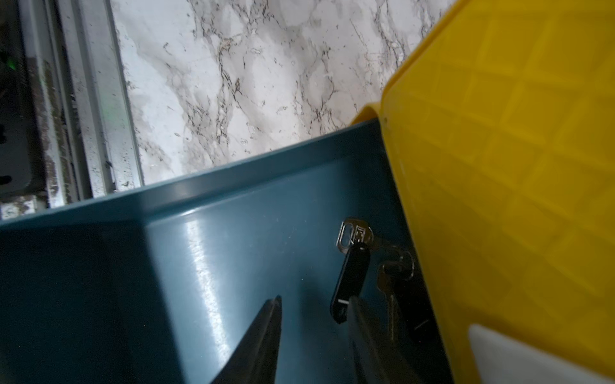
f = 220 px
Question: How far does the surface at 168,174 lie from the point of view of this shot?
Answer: About 20.1 cm from the camera.

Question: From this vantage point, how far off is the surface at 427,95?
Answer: I'd say 7.3 cm.

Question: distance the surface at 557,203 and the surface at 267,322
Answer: They're about 8.9 cm apart.

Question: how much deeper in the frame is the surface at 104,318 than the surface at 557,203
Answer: It's 6.8 cm farther away.

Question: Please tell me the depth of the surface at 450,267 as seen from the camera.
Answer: Looks like 7.4 cm.

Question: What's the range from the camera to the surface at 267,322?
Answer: 8.1 cm or so.

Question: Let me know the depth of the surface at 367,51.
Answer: I'd say 27.8 cm.

